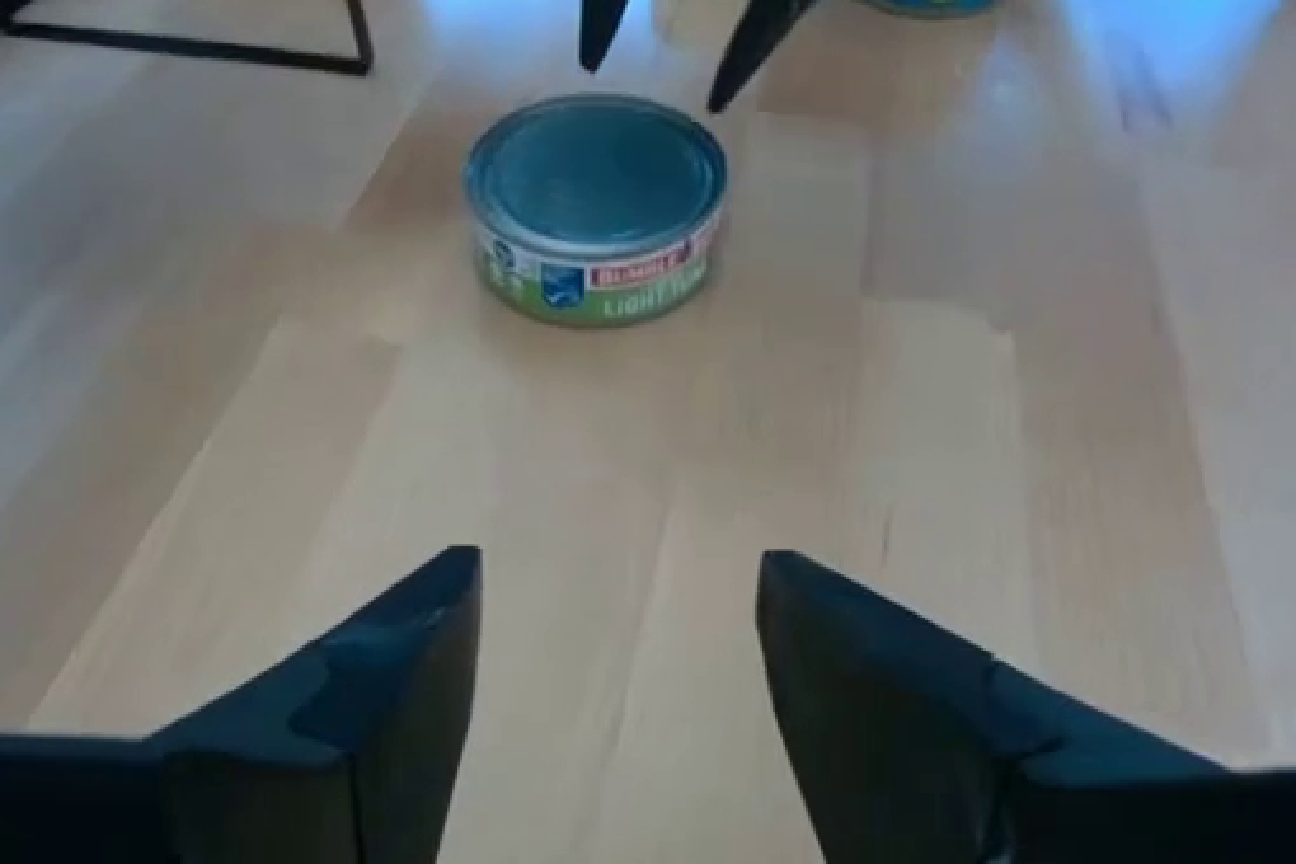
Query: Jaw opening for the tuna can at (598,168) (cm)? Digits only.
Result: 7.6
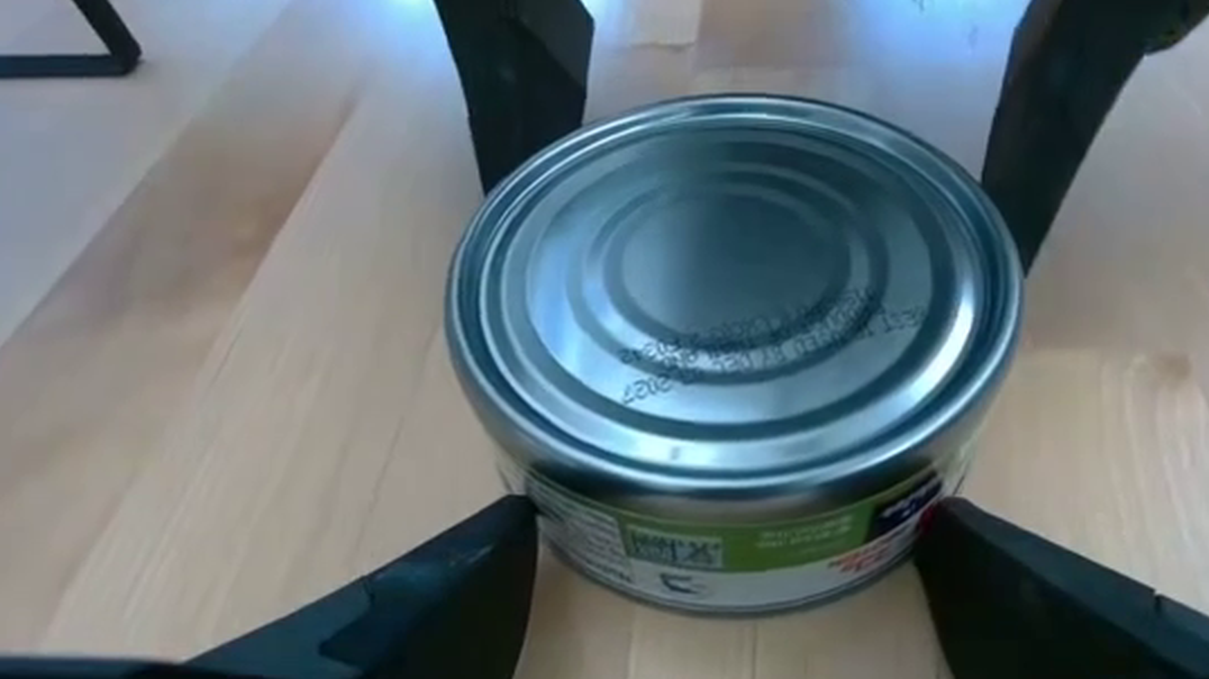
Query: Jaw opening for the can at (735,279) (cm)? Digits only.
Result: 7.2
